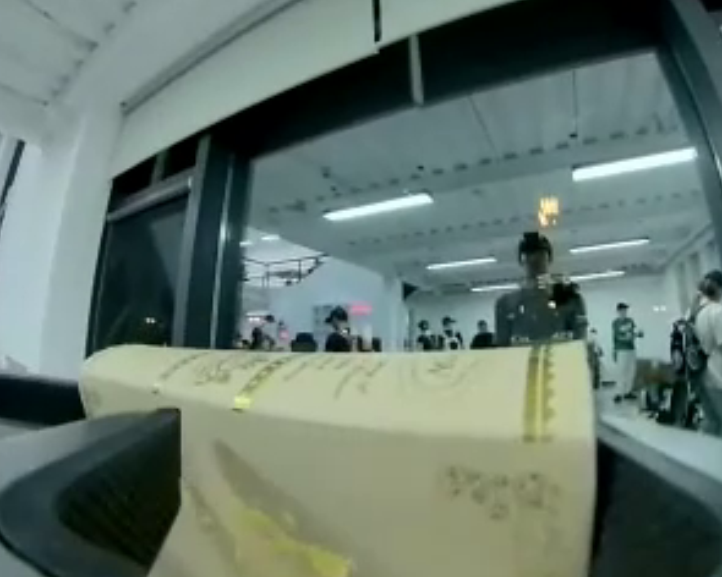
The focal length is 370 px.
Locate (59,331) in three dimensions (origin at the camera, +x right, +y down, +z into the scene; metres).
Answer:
(-1.519, 0.255, 1.573)

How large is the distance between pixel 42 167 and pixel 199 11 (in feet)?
6.113

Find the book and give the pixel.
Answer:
(392, 568)

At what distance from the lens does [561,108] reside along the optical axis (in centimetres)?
230.8

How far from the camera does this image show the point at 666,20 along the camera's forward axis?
2.009ft

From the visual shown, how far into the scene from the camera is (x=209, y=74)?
138.7 cm

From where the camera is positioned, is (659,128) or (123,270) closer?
(123,270)

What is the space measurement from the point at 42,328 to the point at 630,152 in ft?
14.083

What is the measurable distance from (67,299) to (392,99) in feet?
6.047

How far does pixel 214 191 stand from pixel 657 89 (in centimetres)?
293.4

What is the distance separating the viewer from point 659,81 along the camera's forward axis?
1.861 m

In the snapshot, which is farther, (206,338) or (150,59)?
(150,59)

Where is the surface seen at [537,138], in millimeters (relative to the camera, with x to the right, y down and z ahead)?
(1485, -1234, 2730)

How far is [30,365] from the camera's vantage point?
1.551 meters

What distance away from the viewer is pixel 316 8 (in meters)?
1.094

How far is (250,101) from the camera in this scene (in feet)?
3.892

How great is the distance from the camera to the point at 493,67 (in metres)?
1.047

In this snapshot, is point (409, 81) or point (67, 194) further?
point (67, 194)
